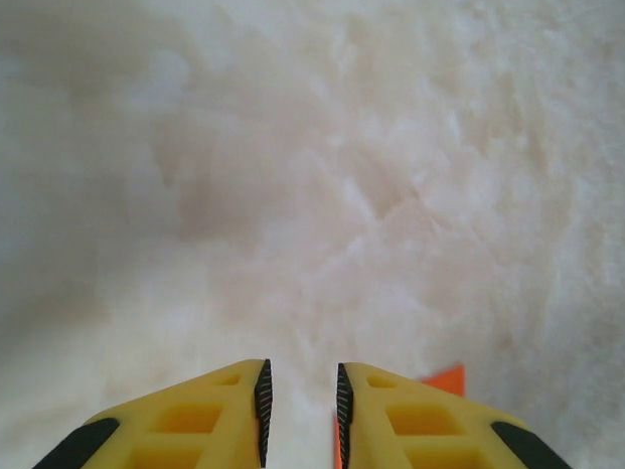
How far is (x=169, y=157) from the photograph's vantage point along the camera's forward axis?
0.121 meters

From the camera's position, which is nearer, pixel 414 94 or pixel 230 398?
pixel 230 398

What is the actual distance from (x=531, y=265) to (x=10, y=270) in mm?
290

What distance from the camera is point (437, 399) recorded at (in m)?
0.072

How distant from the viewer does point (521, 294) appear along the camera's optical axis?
267 mm

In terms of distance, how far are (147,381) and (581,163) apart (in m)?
0.361

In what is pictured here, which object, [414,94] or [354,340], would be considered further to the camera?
[414,94]

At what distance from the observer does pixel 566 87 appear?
1.020ft

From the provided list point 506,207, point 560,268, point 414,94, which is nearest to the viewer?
point 414,94

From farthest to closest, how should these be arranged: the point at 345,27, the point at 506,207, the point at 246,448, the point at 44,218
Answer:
the point at 506,207 > the point at 345,27 > the point at 44,218 > the point at 246,448

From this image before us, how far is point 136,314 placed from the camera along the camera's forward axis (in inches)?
4.53

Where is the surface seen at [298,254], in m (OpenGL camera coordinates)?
(-0.005, -0.007, -0.152)

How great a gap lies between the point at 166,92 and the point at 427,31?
0.470 feet

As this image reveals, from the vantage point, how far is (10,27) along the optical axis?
96mm

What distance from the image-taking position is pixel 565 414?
315mm

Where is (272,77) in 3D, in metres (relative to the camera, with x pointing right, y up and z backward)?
(-0.015, 0.057, -0.144)

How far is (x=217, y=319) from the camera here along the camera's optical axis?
131 millimetres

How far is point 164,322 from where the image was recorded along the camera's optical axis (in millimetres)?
120

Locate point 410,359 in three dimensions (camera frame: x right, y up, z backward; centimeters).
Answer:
(4.8, -6.1, -19.4)

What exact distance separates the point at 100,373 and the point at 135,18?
10.3cm

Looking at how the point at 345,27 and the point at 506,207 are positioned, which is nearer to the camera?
the point at 345,27

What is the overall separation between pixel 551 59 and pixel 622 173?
18.4 centimetres

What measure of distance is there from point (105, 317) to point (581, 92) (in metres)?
0.382
